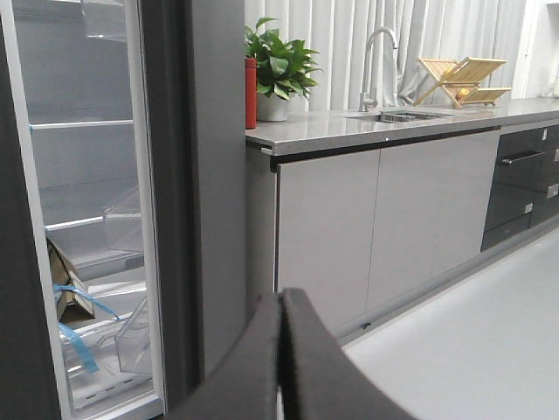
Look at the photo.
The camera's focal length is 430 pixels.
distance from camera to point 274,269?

Approximately 141.1 centimeters

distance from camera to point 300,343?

Approximately 8.5 centimeters

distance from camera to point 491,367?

Approximately 158.6 centimeters

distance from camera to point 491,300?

Approximately 202.7 centimeters

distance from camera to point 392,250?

Approximately 187.5 centimeters

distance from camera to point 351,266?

Approximately 169.5 centimeters

